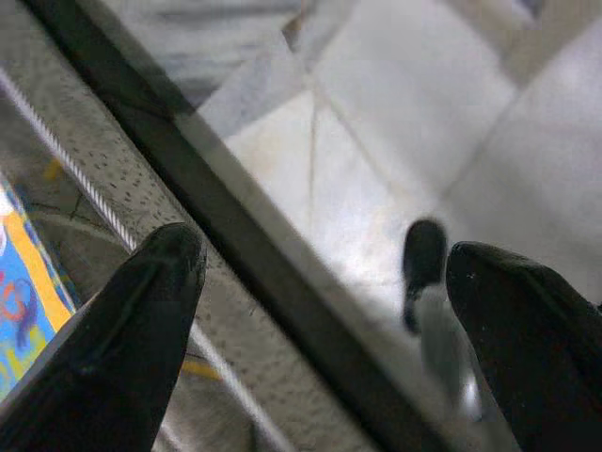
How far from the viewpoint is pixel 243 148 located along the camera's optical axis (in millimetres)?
671

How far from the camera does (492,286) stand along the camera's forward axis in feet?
0.271

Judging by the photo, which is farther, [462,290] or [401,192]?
[401,192]

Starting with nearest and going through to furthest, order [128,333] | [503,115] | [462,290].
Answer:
[128,333] → [462,290] → [503,115]

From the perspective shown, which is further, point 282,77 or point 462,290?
point 282,77

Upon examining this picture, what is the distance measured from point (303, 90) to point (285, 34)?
99 mm

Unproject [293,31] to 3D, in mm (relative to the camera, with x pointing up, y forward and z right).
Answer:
(323, 631, -17)

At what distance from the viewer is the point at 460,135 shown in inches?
22.90

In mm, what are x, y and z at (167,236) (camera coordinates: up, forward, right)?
(-2, 89, -31)

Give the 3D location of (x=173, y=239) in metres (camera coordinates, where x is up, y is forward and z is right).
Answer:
(-0.003, 0.088, -0.030)

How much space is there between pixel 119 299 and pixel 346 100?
1.986 feet

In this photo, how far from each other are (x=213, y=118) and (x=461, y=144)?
0.413 meters

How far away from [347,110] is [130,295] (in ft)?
1.964

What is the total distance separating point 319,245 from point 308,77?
0.278 metres

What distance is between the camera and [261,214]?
65.9 centimetres

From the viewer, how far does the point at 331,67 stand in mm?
625

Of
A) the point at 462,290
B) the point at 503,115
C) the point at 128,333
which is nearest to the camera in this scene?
the point at 128,333

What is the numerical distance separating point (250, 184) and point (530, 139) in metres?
0.444

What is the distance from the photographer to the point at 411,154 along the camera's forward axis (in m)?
0.600

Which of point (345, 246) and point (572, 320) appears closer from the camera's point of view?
point (572, 320)

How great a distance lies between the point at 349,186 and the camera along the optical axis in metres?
0.622

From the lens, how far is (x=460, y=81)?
0.578 meters

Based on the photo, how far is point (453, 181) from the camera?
59.2 cm
